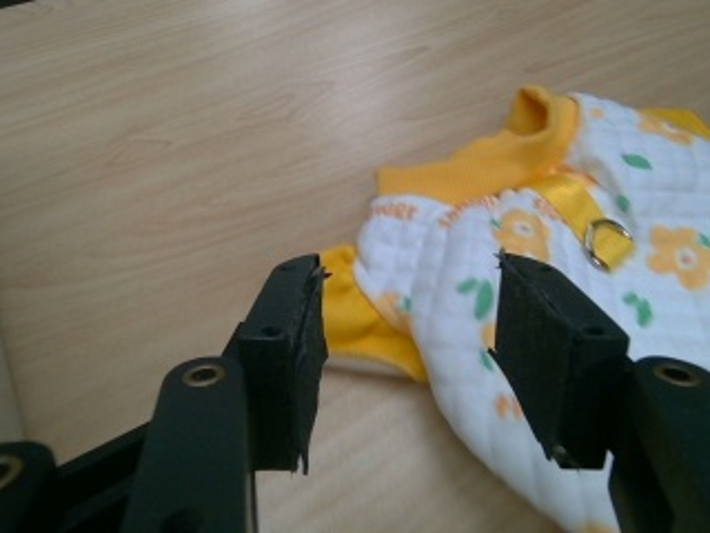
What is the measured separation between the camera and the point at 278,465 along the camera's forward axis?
0.077 metres

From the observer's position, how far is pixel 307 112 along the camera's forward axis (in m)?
0.265

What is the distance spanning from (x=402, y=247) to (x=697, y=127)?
179 mm

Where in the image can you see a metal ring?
(609, 238)

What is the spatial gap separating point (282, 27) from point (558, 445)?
31.3 cm

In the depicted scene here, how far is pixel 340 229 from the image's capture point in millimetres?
217

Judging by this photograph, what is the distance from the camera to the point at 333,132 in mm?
255

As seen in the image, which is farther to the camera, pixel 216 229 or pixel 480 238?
pixel 216 229

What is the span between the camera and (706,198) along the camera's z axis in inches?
8.19

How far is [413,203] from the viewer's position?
19.5 centimetres

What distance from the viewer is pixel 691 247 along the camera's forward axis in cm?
19.3

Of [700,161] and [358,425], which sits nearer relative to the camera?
[358,425]

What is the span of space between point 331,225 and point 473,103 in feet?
0.393

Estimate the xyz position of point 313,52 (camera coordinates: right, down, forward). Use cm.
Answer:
(-2.5, -13.3, 29.9)

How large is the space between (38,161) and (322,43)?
0.175 metres

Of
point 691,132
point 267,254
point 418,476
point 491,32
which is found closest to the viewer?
point 418,476

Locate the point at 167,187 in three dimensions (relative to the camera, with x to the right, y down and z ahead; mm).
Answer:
(-90, -38, 231)

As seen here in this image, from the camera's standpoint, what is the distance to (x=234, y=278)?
20.2cm

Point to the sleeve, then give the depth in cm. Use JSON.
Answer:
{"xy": [362, 309], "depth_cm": 17.8}
